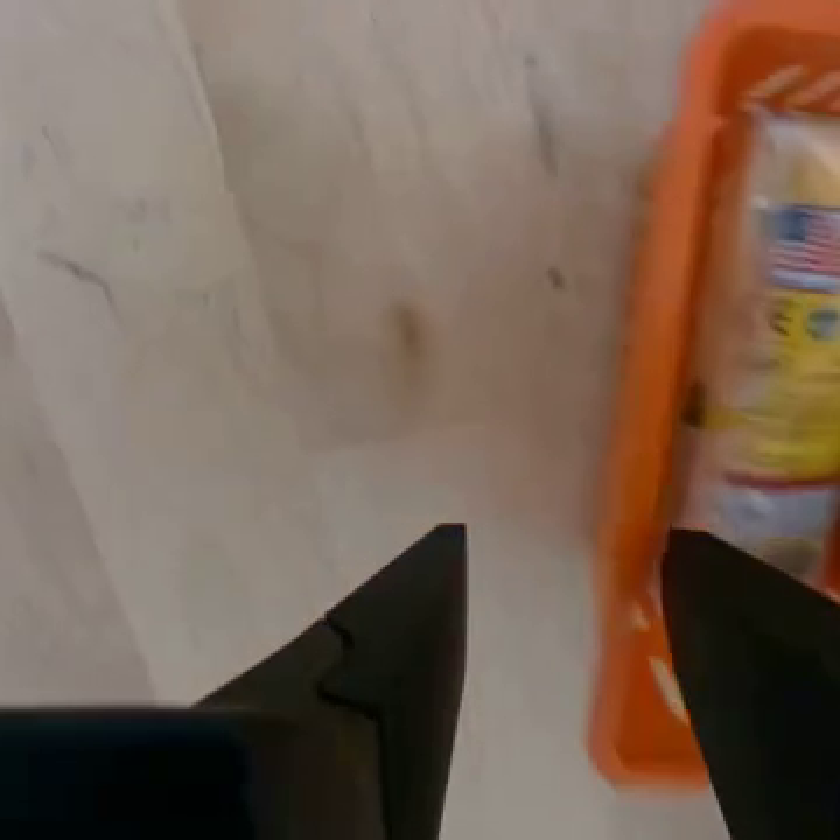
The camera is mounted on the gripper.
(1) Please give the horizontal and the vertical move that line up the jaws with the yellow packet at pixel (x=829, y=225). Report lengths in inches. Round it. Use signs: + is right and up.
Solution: [2, 2]
